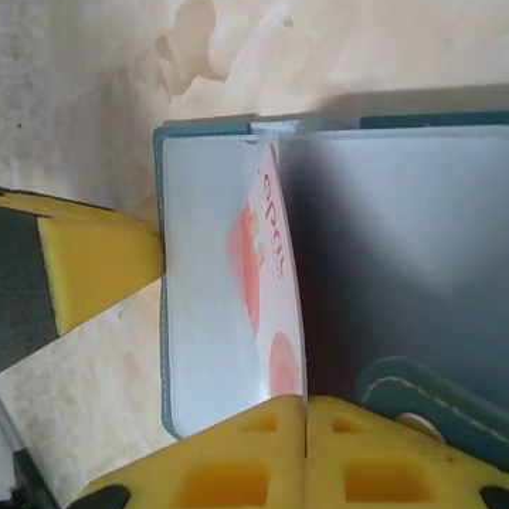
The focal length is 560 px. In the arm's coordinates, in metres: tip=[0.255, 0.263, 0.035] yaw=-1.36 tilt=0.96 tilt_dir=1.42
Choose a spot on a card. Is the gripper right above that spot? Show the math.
Card: at (278, 280)
Where the gripper would land: (409, 384)
Offset right in the picture ≈ -0.016 m
Offset up in the picture ≈ 0.021 m
Picture right, in the arm's axes = (cos(yaw), sin(yaw)) = (cos(-1.36), sin(-1.36)) = (0.209, -0.978)
Picture up, in the arm's axes = (-sin(yaw), cos(yaw)) = (0.978, 0.209)
Move = offset right · picture right + offset up · picture up = -0.016 · (0.209, -0.978) + 0.021 · (0.978, 0.209) = (0.017, 0.020) m
New position = tip + move = (0.255, 0.263) + (0.017, 0.020) = (0.272, 0.283) m
Distance to move = √(0.017² + 0.020²) = 0.026 m
Lined up (within 0.02 m)? 0.026 ≥ 0.02, so no
